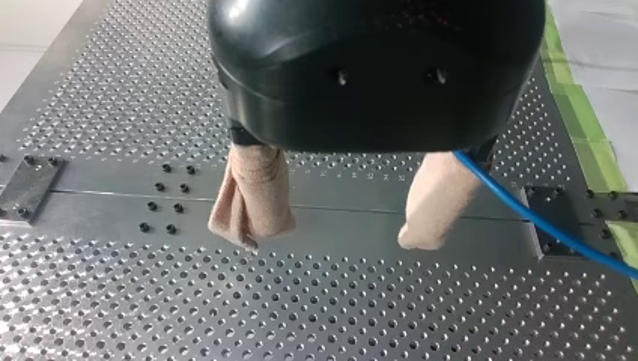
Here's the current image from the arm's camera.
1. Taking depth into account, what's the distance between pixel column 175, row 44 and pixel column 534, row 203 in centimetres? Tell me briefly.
Looks like 58.6 centimeters.
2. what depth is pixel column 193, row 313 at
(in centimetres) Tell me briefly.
I'd estimate 46.4 centimeters.
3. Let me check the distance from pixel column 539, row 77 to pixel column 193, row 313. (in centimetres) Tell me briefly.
Roughly 60.7 centimeters in a straight line.
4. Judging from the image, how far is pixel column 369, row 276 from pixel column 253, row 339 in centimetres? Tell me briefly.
It's about 13.6 centimeters.
